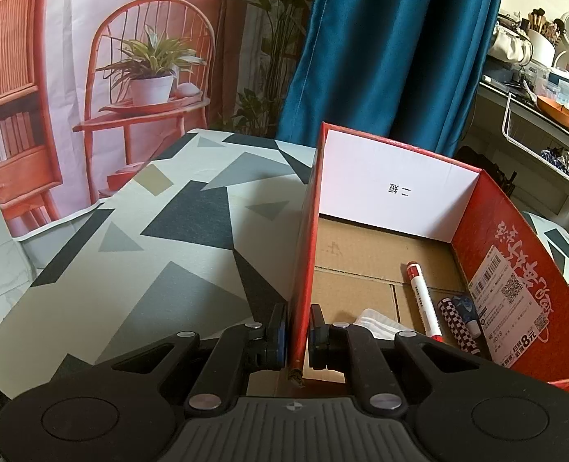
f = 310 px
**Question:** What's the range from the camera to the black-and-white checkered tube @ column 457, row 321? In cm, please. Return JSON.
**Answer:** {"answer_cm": 27.0}

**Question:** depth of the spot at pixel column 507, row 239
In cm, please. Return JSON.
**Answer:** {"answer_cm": 24.8}

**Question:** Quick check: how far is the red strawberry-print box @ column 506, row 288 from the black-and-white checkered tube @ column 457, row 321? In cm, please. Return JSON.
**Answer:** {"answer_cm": 6.2}

